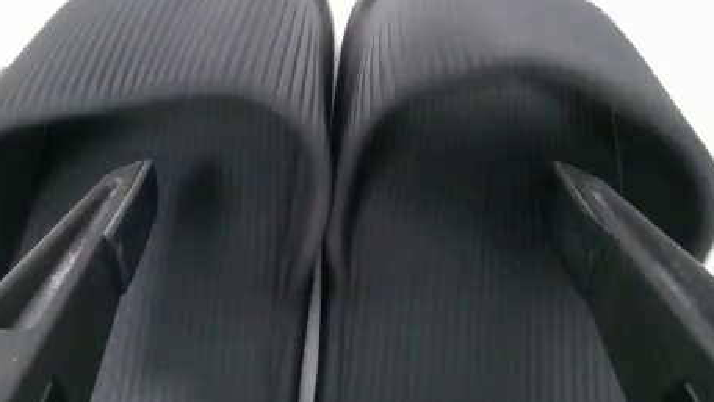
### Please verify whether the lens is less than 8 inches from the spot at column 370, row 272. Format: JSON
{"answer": true}

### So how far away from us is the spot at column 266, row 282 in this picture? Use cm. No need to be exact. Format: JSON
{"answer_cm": 14}

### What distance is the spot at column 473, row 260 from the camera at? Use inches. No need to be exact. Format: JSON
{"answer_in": 6}

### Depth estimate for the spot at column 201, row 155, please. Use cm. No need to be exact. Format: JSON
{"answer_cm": 15}

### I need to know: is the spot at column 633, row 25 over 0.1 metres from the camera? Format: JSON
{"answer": true}

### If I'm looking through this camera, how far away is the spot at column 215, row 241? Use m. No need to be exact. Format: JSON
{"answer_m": 0.15}

